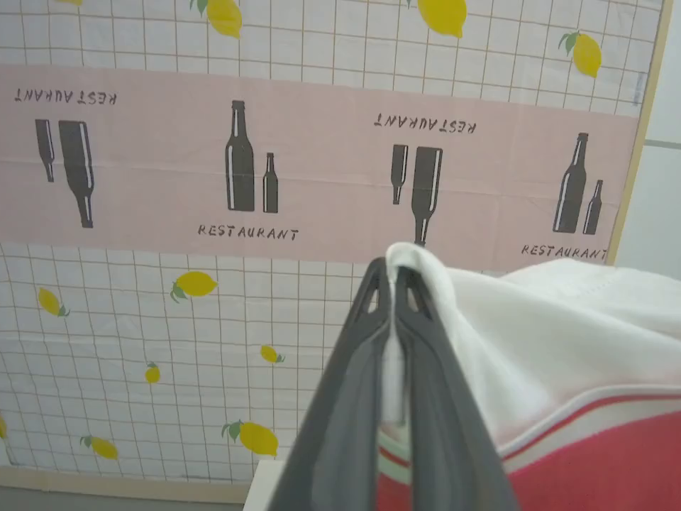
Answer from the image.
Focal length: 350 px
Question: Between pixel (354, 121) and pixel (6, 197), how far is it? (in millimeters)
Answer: 619 mm

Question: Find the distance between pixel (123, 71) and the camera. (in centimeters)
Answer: 56.5 cm

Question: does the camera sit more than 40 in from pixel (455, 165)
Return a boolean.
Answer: false

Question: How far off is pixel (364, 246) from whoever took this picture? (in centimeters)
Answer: 64.0 cm

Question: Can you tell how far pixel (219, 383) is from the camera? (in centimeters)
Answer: 74.1 cm

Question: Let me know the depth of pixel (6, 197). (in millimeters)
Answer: 637 mm

